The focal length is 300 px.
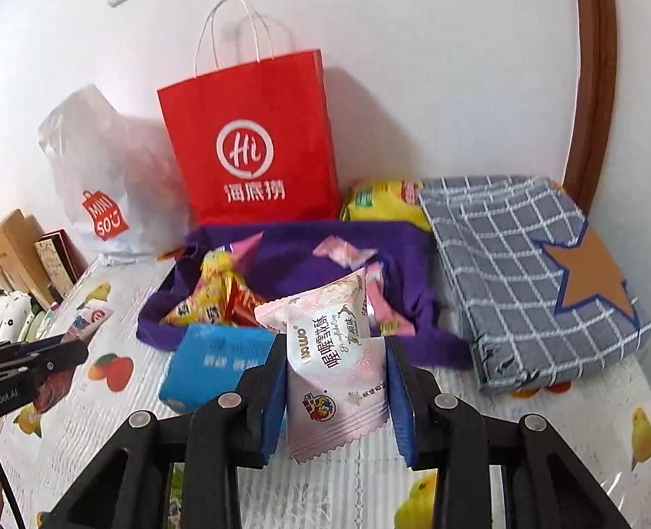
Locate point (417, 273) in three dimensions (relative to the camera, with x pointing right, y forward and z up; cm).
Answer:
(10.2, 32.8, -1.0)

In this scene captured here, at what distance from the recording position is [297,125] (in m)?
0.35

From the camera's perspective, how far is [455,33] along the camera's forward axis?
12.88 inches

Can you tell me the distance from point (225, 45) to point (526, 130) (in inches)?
20.45

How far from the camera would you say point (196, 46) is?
14.27 inches

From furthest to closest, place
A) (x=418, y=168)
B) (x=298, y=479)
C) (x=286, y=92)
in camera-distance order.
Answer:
(x=418, y=168)
(x=286, y=92)
(x=298, y=479)

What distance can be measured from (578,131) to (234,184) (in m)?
0.60

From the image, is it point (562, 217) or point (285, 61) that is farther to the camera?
point (562, 217)

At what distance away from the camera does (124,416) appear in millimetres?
245

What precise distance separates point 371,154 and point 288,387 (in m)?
0.45

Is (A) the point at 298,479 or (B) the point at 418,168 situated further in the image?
(B) the point at 418,168

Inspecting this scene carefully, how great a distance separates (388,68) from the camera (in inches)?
15.03

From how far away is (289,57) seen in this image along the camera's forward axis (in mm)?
286

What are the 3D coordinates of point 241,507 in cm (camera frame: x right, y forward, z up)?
(-7.0, 17.9, -19.4)

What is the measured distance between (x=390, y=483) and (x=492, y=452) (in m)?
0.18

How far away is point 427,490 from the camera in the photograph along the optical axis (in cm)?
17.7

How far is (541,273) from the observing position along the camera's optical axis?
31.0 centimetres

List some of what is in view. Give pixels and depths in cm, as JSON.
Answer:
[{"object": "yellow packet", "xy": [381, 202], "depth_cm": 43.8}, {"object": "grey checked cloth", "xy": [529, 276], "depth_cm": 30.8}, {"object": "pale pink pillow pack", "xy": [334, 365], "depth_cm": 10.1}]
